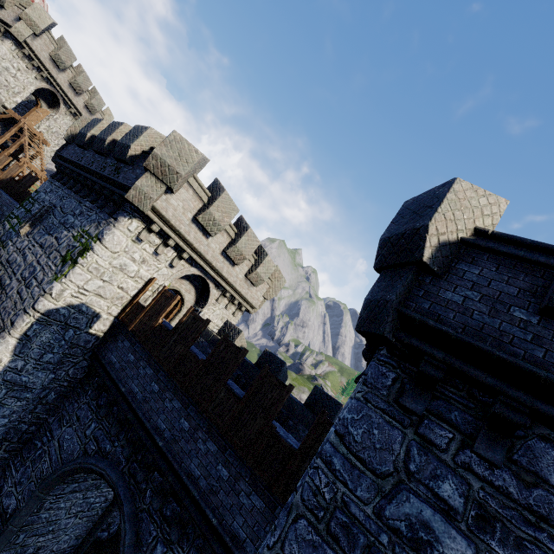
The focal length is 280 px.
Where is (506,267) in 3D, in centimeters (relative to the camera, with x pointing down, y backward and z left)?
(-16, -448, -371)

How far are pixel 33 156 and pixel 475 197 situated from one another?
102 ft

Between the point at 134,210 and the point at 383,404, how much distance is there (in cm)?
1065

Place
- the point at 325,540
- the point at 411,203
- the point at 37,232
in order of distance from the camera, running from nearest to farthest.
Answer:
the point at 325,540, the point at 411,203, the point at 37,232

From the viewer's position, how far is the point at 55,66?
25.4 m

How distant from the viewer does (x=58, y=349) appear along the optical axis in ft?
34.1

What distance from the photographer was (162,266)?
1245 cm

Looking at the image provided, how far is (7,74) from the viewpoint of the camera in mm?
23312

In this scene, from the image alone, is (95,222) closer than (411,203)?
No

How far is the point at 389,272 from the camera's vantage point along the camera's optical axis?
5.45m

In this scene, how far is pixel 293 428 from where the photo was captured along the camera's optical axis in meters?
10.7

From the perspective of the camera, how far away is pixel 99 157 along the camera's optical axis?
1334cm

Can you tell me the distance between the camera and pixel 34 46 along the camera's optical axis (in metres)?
23.3

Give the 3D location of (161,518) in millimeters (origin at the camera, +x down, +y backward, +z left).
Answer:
(6865, -7859, 3279)

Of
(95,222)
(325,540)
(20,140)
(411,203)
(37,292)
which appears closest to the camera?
(325,540)

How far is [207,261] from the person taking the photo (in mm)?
13672

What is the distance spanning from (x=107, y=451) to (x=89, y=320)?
478 cm

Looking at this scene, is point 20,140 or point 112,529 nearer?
point 112,529

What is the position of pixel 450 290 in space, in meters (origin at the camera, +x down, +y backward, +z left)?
(0.22, -4.60, -2.88)

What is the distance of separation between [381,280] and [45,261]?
41.1 ft

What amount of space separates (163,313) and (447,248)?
31.9ft

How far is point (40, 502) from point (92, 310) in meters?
6.62

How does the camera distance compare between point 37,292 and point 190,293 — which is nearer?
point 37,292
